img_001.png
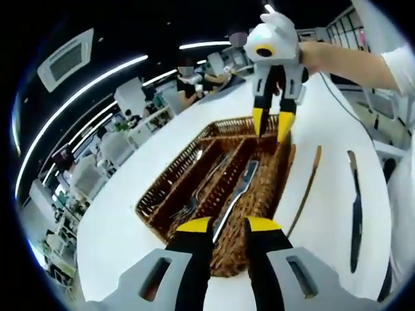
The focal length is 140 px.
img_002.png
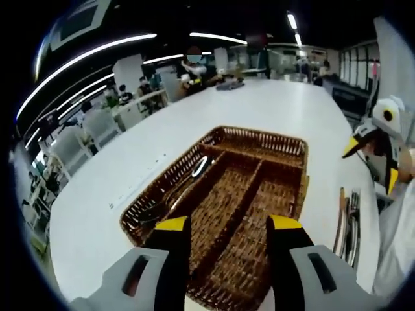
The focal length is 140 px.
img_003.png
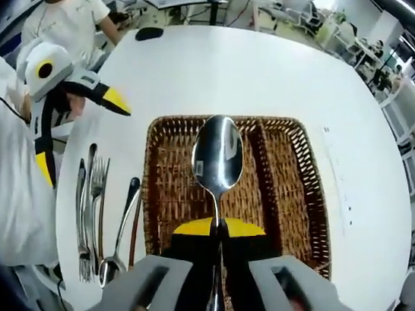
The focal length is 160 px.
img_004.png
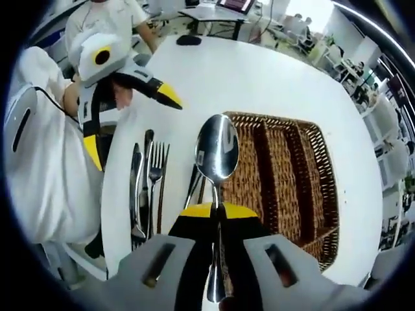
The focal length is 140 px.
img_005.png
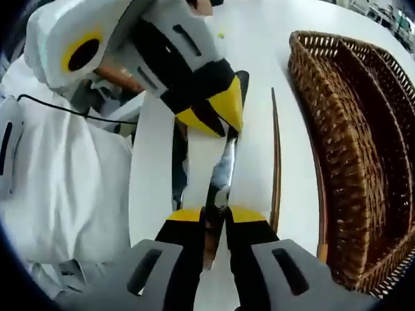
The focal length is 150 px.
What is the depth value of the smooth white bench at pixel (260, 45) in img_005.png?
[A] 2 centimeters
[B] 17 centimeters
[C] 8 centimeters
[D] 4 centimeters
B
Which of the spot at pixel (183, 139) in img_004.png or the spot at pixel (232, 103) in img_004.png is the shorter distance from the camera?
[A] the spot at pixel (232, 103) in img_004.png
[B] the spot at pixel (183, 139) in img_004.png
B
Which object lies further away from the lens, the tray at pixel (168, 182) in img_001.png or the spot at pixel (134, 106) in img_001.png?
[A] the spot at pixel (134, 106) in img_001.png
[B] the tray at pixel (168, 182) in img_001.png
A
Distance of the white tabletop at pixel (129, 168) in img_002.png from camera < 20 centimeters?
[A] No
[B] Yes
A
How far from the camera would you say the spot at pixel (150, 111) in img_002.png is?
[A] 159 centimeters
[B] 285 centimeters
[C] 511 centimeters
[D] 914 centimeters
B
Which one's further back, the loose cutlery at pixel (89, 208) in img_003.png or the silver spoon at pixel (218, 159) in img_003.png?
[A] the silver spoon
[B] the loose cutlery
B
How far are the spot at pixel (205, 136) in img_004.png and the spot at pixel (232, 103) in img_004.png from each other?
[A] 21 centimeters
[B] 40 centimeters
A
